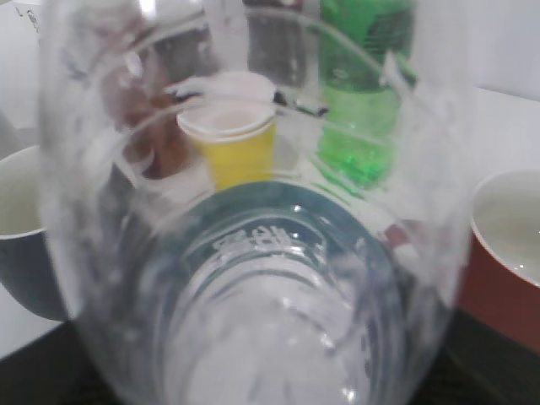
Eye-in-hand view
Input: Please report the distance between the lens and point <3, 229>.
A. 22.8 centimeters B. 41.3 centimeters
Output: A.
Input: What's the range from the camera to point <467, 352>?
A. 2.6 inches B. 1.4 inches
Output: A.
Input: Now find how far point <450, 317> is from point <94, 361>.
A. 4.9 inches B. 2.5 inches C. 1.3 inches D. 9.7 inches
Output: B.
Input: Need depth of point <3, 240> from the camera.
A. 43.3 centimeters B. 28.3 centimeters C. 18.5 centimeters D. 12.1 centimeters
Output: C.
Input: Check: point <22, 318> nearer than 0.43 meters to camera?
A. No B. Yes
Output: B.
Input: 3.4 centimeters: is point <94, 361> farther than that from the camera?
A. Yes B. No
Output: A.
